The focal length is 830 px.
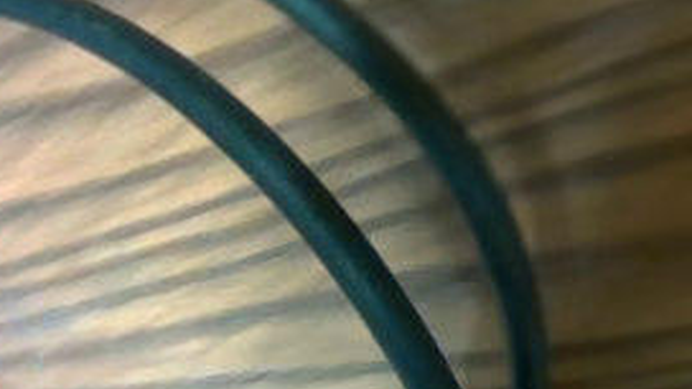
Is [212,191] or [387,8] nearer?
[387,8]

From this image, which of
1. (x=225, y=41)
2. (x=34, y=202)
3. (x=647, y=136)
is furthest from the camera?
(x=34, y=202)

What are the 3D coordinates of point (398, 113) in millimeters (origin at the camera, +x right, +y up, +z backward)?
(6, 9, -89)

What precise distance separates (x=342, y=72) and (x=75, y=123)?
0.040 metres

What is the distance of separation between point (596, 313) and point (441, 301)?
0.060ft

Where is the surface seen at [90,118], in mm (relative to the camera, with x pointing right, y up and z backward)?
(-31, 9, -112)

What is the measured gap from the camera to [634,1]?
73mm

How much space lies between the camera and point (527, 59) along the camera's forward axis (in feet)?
0.263

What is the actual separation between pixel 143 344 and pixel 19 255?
0.022m

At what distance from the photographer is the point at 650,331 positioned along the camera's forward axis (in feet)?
0.274

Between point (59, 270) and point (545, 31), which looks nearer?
point (545, 31)

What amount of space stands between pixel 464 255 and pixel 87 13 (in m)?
0.052

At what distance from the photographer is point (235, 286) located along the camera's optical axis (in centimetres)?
11.0

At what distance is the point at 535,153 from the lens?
0.083 m

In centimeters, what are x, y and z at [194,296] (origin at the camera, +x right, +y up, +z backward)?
(-1.9, -1.3, -11.4)

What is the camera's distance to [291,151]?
0.098m

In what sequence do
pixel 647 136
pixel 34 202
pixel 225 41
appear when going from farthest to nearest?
pixel 34 202
pixel 225 41
pixel 647 136

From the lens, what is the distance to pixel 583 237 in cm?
8.4

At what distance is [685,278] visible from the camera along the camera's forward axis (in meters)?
0.079

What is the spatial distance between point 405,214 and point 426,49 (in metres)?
0.019

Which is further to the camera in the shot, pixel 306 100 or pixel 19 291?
pixel 19 291

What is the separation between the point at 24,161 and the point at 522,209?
7.0cm

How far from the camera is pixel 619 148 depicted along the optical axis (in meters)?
0.079
